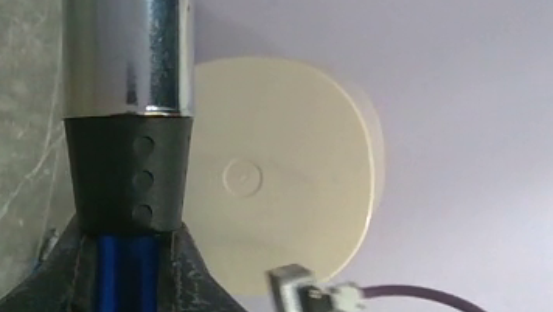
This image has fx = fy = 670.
In the actual world, point 471,24 is how far from point 243,131, in metres?
0.437

Depth check: which is nearer the camera, point 162,224 or point 493,294?
point 162,224

Determine whether point 471,24 is located at a distance greater than 0.7 m from the camera. Answer yes or no.
Yes

which one is more distant point 109,283 or point 477,207
point 477,207

Can you tell how far point 243,131 is from the camera, in metres?
0.628

